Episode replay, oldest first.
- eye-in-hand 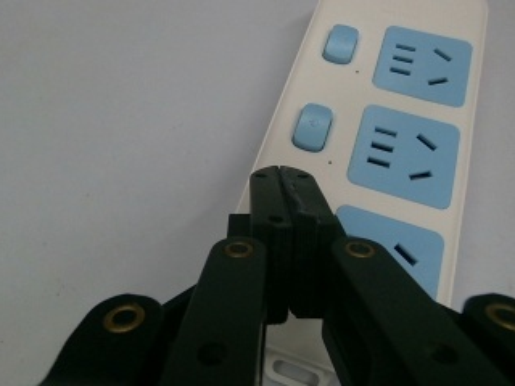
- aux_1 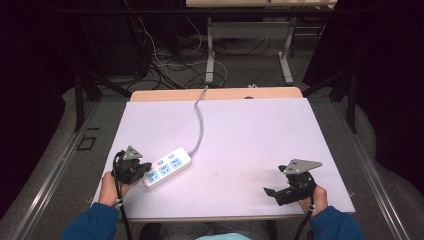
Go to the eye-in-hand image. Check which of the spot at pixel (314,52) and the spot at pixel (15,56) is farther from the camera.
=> the spot at pixel (15,56)
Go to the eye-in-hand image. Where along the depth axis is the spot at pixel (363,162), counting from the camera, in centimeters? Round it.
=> roughly 12 cm
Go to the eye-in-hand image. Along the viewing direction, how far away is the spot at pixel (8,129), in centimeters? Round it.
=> roughly 16 cm
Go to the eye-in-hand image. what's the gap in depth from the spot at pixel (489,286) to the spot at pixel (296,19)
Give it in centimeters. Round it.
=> roughly 5 cm
